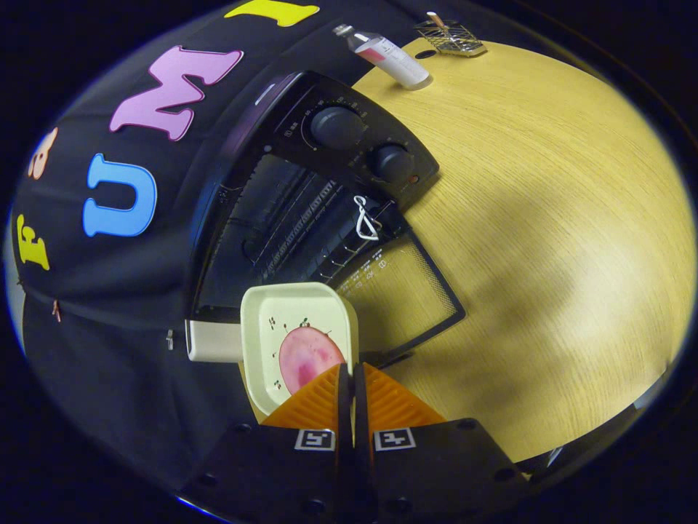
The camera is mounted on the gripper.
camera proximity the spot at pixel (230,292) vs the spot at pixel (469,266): spot at pixel (469,266)
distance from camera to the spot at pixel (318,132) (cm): 13.4
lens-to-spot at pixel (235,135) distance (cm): 14.8
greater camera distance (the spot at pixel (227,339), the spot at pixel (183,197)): spot at pixel (183,197)
